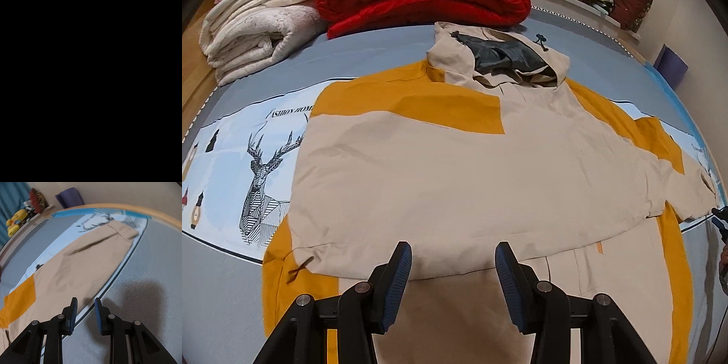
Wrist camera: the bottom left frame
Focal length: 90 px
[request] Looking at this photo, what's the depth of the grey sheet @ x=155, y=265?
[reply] By my estimate, the grey sheet @ x=155, y=265 is 14.3 cm from the camera.
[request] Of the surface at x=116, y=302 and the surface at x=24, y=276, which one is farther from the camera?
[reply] In this photo, of the surface at x=24, y=276 and the surface at x=116, y=302, the more distant one is the surface at x=24, y=276.
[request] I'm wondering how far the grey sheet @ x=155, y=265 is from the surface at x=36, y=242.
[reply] A string stretched from the surface at x=36, y=242 to the grey sheet @ x=155, y=265 would measure 59.6 cm.
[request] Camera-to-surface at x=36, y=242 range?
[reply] The surface at x=36, y=242 has a depth from the camera of 44.9 cm.
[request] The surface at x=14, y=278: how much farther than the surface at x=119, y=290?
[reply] Taking the surface at x=119, y=290 as the reference, the surface at x=14, y=278 is farther away by 17.0 cm.
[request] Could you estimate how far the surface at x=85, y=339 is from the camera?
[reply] Measured from the camera, the surface at x=85, y=339 is 11.7 cm away.
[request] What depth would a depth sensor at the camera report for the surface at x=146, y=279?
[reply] The depth of the surface at x=146, y=279 is 13.8 cm.
